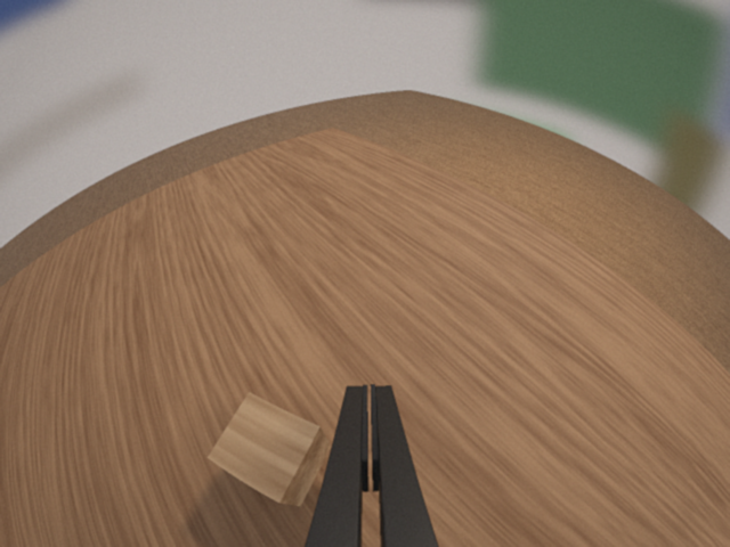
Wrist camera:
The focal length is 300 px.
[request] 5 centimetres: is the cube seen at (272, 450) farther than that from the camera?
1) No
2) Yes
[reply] 2
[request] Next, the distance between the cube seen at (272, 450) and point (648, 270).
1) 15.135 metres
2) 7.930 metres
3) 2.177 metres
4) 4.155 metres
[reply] 3
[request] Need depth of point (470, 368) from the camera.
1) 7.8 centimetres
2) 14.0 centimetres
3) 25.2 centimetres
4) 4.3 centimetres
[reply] 2
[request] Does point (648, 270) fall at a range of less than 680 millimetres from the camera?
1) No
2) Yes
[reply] 1
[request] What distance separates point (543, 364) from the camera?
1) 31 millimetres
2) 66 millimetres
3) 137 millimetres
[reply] 3
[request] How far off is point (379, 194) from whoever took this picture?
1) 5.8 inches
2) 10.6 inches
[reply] 2
